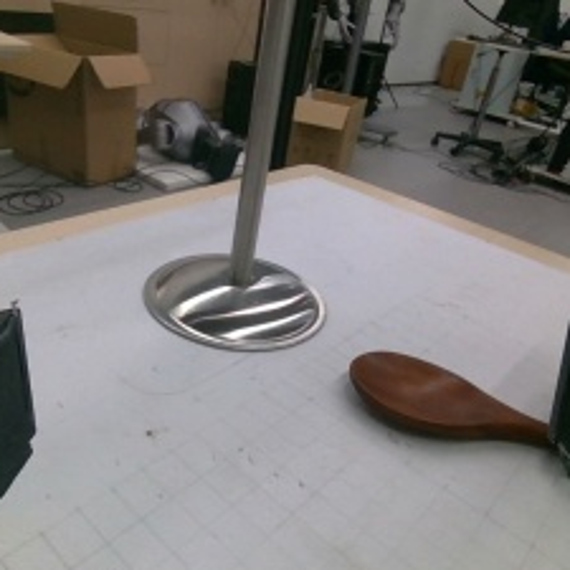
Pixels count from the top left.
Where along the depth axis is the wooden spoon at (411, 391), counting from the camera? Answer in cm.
35.3 centimetres
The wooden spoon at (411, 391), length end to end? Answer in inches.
5.3 inches
